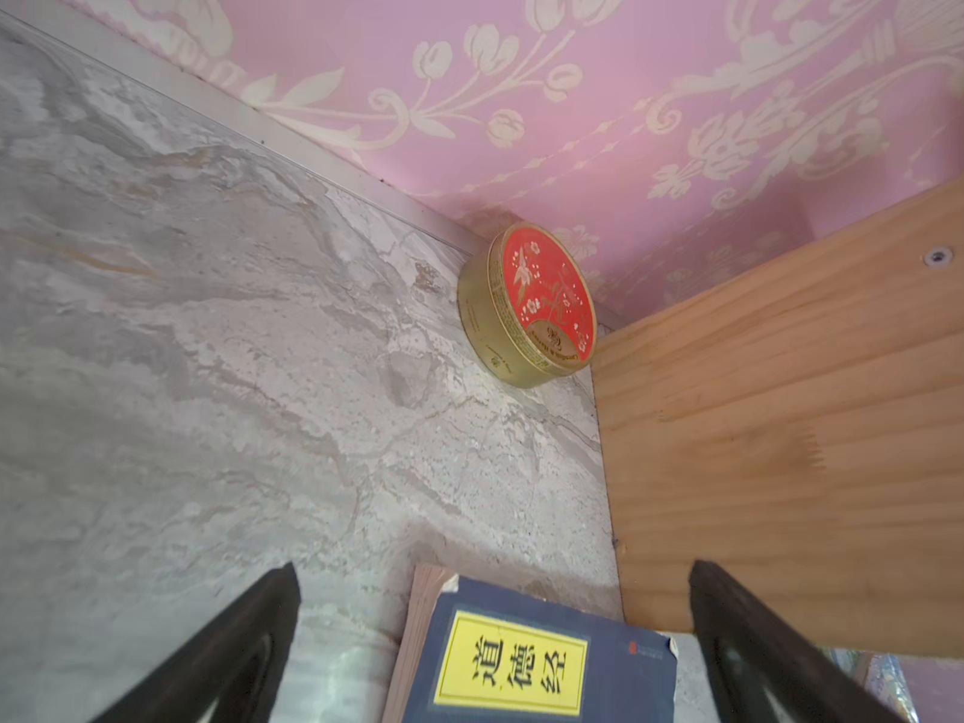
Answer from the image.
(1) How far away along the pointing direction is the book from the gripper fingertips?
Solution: 46 millimeters
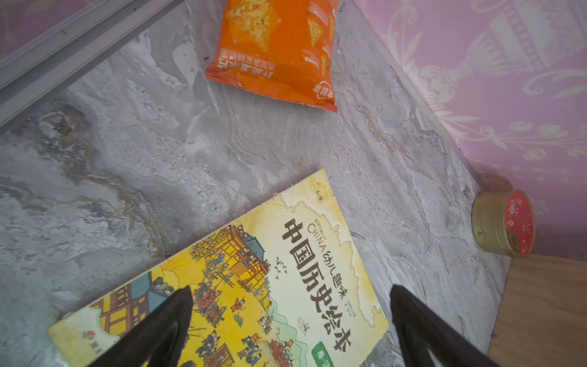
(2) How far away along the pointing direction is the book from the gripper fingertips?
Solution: 63 millimeters
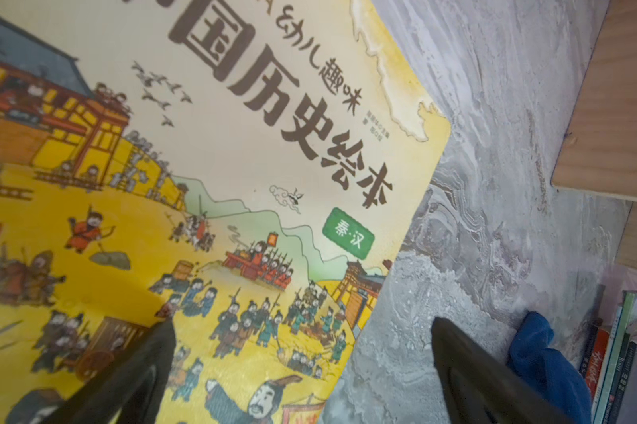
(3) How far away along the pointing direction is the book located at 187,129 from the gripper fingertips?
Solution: 30 millimeters
